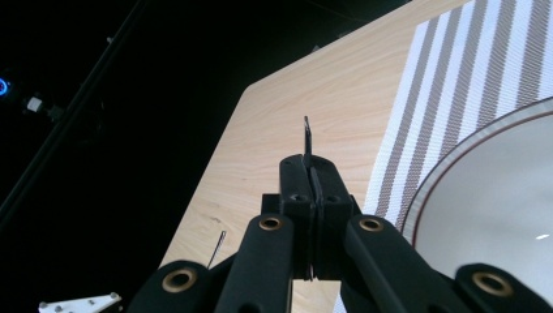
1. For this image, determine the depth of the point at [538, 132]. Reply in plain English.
It's about 11.8 cm away.
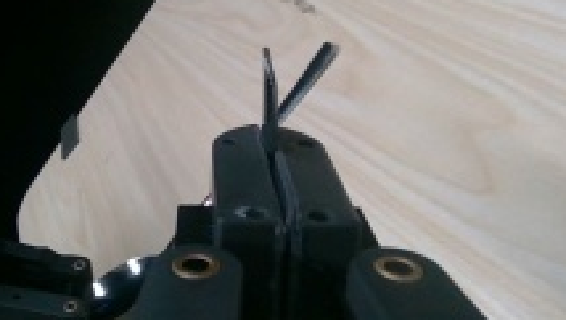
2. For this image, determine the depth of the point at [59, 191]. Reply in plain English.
It's about 42.2 cm away.
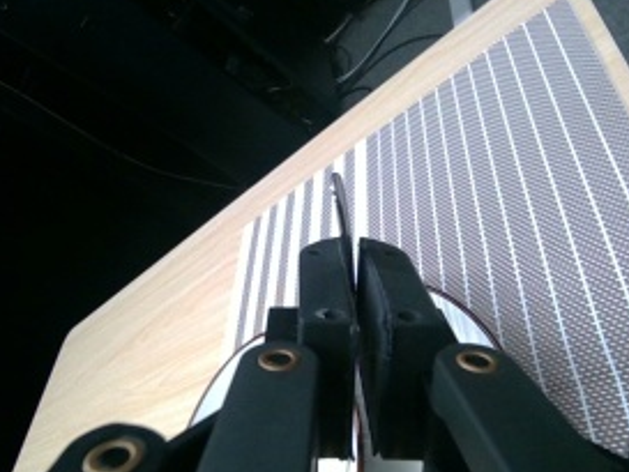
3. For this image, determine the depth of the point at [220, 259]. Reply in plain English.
It's about 47.5 cm away.
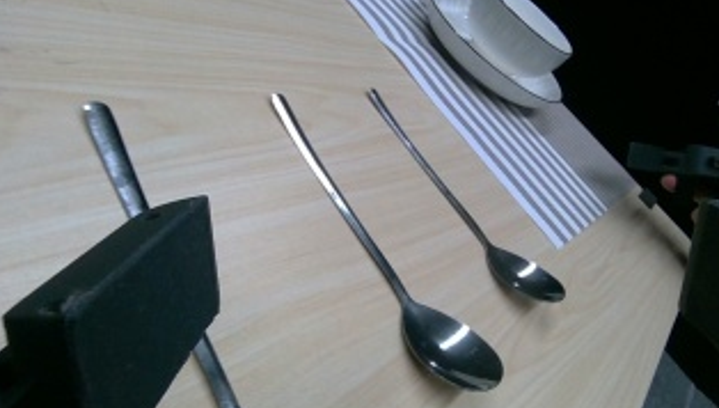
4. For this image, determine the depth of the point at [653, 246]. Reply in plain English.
It's about 47.0 cm away.
